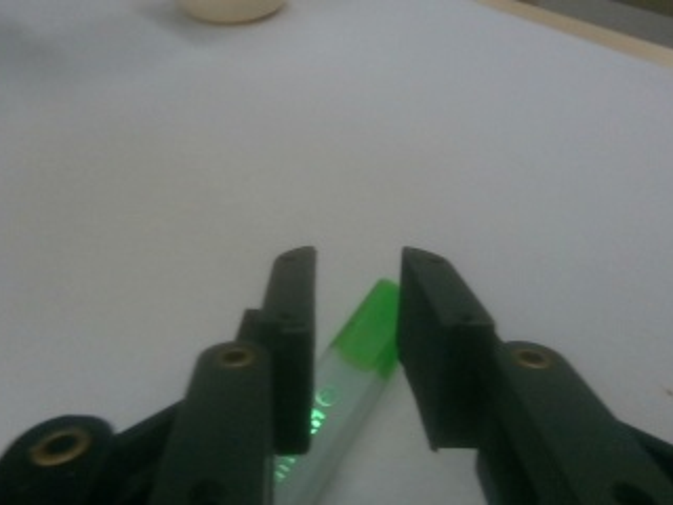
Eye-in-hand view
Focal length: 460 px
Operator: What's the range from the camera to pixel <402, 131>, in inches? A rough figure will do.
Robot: Estimated at 11 inches.
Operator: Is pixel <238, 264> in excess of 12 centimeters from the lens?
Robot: Yes.
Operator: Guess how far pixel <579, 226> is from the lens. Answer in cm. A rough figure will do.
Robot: Around 23 centimeters.
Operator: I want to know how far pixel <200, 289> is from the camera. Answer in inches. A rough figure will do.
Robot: 8 inches.
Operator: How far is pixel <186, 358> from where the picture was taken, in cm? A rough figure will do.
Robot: It's 17 centimeters away.
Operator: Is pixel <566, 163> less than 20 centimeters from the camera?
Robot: No.
